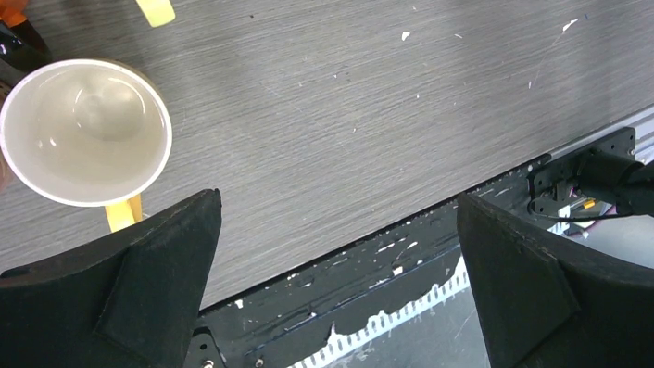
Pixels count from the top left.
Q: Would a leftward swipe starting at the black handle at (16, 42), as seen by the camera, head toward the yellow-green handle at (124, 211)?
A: no
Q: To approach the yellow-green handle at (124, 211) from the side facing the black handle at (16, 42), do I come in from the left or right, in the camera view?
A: left
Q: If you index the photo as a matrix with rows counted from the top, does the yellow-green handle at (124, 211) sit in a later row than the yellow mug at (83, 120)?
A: yes
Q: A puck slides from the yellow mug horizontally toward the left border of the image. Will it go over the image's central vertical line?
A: no
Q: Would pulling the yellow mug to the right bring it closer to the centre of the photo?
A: yes
